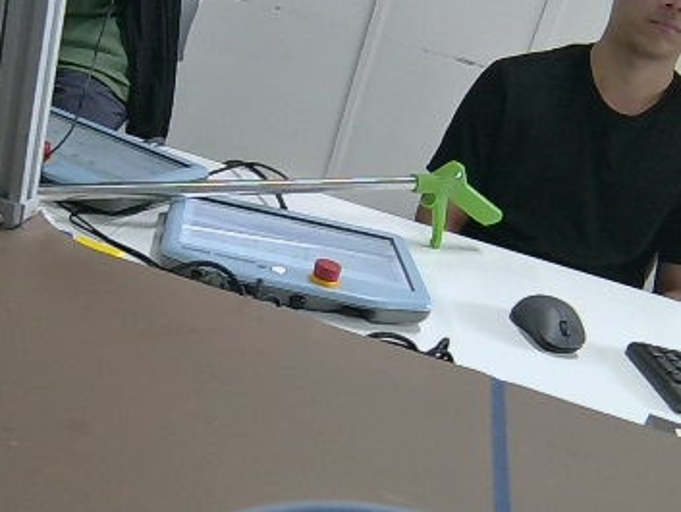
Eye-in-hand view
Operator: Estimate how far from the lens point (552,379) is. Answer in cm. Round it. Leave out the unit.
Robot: 95
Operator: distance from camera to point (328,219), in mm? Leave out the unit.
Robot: 1127
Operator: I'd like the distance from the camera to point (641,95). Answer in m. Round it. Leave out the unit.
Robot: 1.48
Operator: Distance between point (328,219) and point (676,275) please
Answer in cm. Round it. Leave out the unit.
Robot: 70
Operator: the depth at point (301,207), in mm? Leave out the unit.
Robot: 1190
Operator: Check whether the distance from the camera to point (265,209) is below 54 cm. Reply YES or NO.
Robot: NO
